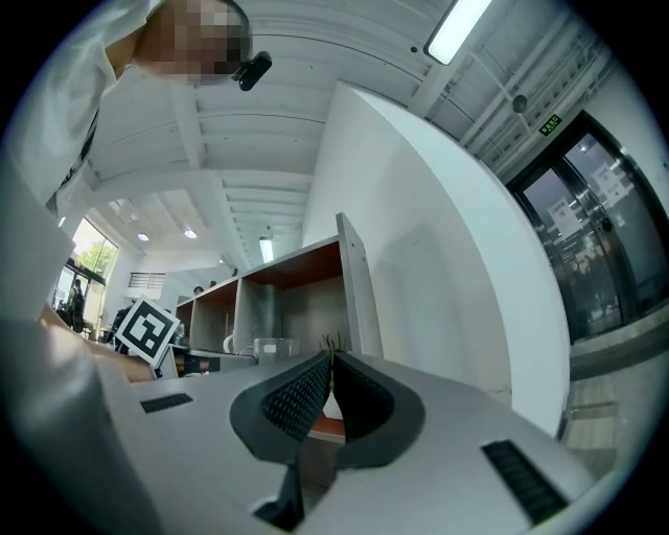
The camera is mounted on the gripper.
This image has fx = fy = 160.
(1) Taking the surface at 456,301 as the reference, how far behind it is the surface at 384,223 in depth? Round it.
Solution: 17cm.
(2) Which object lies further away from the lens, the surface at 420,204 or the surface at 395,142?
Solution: The surface at 395,142.
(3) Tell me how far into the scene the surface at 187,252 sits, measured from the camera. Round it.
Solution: 380cm.
